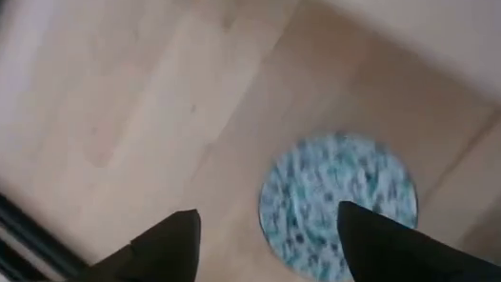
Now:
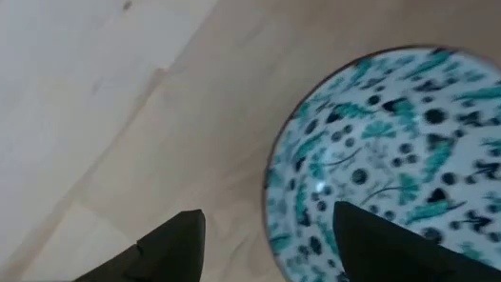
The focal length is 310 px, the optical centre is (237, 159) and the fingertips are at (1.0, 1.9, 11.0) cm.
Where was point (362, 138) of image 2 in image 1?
[327, 173]
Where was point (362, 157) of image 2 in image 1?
[328, 185]
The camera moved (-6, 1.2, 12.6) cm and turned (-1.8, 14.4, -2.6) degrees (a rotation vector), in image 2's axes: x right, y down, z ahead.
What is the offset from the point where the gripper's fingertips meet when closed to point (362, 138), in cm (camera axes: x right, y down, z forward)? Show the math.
Match in image 1: (327, 173)
Lens distortion: small
Corrected for the turn = (327, 173) rotated by (1.8, -14.4, 2.6) degrees = (246, 165)
Parallax in x = 246 − 362 = -116 px
Pixels from centre = 246 − 237 = 9 px
Depth = (focal length × move right − pixels from centre × move ahead) ÷ parallax = (310 × (-6) − 9 × 12.6) ÷ (-116) = (-1860 − 113.4) ÷ (-116) = -1973.4 ÷ (-116) = 17.0 cm
Right of the camera = (x − centre x) × depth ÷ focal length = (362 − 237) × 17.0 ÷ 310 = 6.9 cm
Down from the camera = (y − centre y) × depth ÷ focal length = (138 − 159) × 17.0 ÷ 310 = -1.2 cm
Offset = (right, down, depth) − fingertips = (6.9, -1.2, 17.0) − (1.0, 1.9, 11.0) = (5.9, -3.1, 6.0) cm
Between the fingers? no
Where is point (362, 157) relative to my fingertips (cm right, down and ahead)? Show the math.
Match in image 1: (328, 185)
Lens distortion: small
Corrected for the turn = (328, 185) rotated by (1.8, -14.4, 2.6) degrees = (247, 177)
Parallax in x = 247 − 362 = -115 px
Pixels from centre = 247 − 237 = 10 px
Depth = (focal length × move right − pixels from centre × move ahead) ÷ parallax = (310 × (-6) − 10 × 12.6) ÷ (-115) = (-1860 − 126) ÷ (-115) = -1986 ÷ (-115) = 17.3 cm
Right of the camera = (x − centre x) × depth ÷ focal length = (362 − 237) × 17.3 ÷ 310 = 7.0 cm
Down from the camera = (y − centre y) × depth ÷ focal length = (157 − 159) × 17.3 ÷ 310 = -0.1 cm
Offset = (right, down, depth) − fingertips = (7.0, -0.1, 17.3) − (1.0, 1.9, 11.0) = (6.0, -2.0, 6.3) cm
Between the fingers? no
